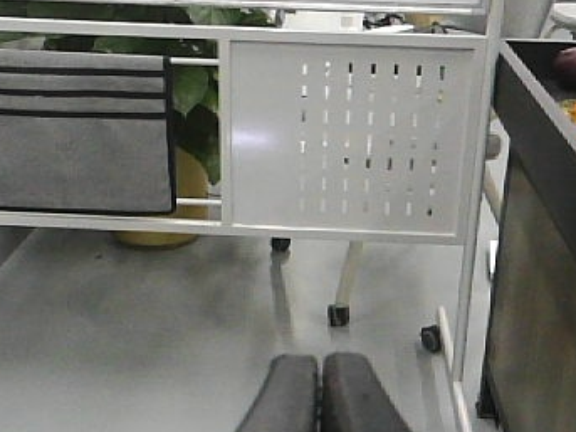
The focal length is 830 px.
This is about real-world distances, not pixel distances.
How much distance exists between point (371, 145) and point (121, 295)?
957 mm

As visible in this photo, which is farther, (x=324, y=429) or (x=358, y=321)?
(x=358, y=321)

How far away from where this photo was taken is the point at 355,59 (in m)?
1.409

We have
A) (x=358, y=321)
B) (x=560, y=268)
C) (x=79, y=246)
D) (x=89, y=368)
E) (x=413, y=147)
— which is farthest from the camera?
(x=79, y=246)

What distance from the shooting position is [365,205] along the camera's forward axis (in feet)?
4.971

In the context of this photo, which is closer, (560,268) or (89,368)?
(560,268)

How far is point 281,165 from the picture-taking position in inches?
58.99

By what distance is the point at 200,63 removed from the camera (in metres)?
1.456

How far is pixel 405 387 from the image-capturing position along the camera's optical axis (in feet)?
5.825

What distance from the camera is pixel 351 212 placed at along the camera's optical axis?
1522 millimetres

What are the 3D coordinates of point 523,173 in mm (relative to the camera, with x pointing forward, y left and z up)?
(1370, -390, 70)

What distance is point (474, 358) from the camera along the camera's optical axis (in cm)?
186.6

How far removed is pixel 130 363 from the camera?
186.4cm

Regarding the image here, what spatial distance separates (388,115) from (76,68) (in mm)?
543

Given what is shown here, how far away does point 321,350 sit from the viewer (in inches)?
75.18

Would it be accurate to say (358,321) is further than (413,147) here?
Yes

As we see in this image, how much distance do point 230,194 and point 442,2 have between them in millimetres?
505

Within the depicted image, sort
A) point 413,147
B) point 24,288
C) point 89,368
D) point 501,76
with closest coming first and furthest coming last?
1. point 501,76
2. point 413,147
3. point 89,368
4. point 24,288

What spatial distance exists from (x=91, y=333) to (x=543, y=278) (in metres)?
1.145

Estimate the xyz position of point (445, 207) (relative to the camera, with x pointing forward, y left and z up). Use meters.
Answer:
(1.502, -0.286, 0.015)

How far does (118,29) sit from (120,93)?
0.110m

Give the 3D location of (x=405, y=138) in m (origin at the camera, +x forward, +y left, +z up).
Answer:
(1.458, -0.206, 0.136)

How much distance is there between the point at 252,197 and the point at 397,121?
299mm
